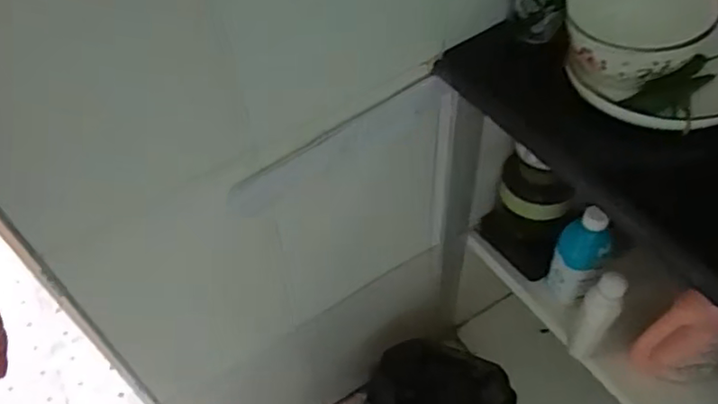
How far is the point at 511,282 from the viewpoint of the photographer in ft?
3.460

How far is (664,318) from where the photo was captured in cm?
83.3

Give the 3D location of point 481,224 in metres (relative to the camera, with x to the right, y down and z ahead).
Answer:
(0.201, 0.039, 1.045)

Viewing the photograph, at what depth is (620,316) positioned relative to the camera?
0.889 m

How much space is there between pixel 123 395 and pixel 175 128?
2.876ft

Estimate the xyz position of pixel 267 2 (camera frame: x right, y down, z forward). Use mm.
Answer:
(-80, -172, 517)

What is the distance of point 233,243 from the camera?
788mm

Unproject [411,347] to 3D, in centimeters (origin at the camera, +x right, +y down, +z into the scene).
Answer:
(9.2, 26.7, 112.6)

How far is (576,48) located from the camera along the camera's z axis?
631 millimetres

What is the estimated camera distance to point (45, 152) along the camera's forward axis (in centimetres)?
67.1

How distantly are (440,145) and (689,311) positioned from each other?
0.368 meters

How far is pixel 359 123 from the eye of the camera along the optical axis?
0.714 metres

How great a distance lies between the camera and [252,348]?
90.7 centimetres

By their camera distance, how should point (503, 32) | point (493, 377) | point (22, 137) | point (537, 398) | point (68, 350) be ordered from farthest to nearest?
point (68, 350), point (537, 398), point (493, 377), point (503, 32), point (22, 137)

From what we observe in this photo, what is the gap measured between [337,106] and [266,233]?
20.6 cm

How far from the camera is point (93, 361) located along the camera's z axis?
4.461 ft

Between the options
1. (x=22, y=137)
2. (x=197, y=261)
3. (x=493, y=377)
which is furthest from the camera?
(x=493, y=377)

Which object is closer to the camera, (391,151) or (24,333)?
(391,151)

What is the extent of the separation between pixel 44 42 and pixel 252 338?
50.9cm

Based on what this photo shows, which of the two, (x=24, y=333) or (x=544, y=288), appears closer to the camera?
(x=544, y=288)

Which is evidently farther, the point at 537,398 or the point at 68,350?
the point at 68,350

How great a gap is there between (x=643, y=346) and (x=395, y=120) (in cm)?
46.8

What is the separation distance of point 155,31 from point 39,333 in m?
1.205
